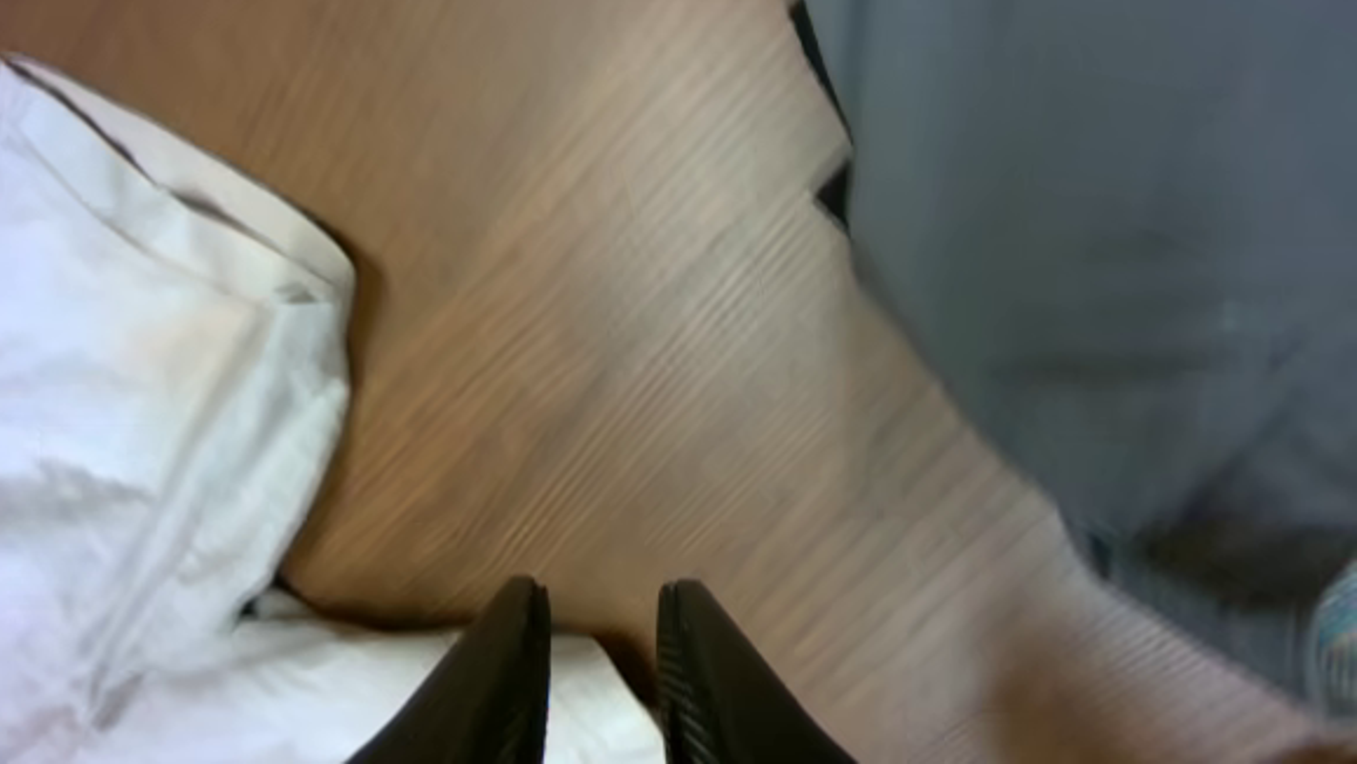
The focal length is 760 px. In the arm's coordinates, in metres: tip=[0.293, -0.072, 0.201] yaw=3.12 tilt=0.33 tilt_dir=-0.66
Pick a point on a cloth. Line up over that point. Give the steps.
Cloth: pixel (108, 408)
Where the gripper would land: (749, 308)
Error right in the image ~ -0.333 m
Error up in the image ~ -0.075 m
Image right, in the arm's axes = (cos(yaw), sin(yaw)) = (cos(3.12), sin(3.12)) = (-1.000, 0.022)
Image up, in the arm's axes = (-sin(yaw), cos(yaw)) = (-0.022, -1.000)
Move = error right * image right + error up * image up = -0.333 * (-1.000, 0.022) + (-0.075) * (-0.022, -1.000) = (0.335, 0.068) m
Goal = tip + move = (0.293, -0.072) + (0.335, 0.068) = (0.628, -0.004) m
Distance to move = sqrt(0.335**2 + 0.068**2) = 0.342 m
Lined up before the move (within 0.02 m)? 0.342 >= 0.02, so no
